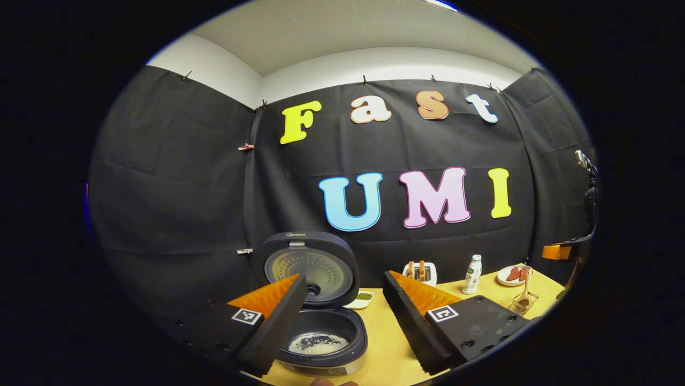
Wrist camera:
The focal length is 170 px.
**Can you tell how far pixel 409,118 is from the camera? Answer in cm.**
82.8 centimetres or so.

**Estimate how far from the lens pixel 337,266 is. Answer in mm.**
Pixel 337,266 sits about 342 millimetres away.

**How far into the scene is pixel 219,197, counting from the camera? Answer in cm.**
It's roughly 77.4 centimetres from the lens.

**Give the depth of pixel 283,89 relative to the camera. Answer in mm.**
Depth: 1146 millimetres.

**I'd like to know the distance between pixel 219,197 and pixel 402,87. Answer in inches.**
Close to 52.9 inches.

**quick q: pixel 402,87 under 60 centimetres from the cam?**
nope

